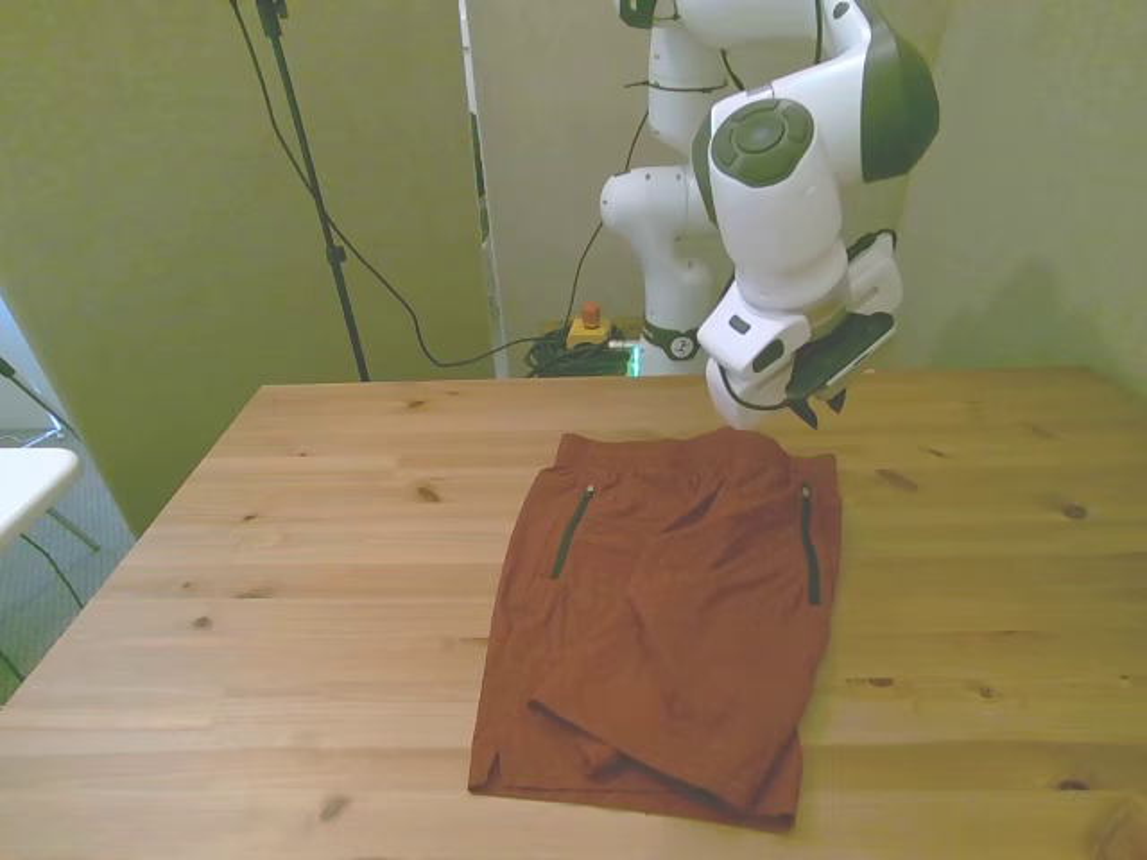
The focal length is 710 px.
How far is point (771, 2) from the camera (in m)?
0.633
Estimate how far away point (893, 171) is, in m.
0.542
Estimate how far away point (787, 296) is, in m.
0.541
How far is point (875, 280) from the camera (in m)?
0.609
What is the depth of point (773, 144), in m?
0.466
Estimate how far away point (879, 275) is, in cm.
60.6
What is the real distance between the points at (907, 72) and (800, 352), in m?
0.223
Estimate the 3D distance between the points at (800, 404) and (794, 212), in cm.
24.4
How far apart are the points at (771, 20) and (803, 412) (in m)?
0.363
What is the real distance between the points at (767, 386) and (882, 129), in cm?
21.6
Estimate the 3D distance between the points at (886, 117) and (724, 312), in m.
0.181
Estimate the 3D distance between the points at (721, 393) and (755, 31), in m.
0.347
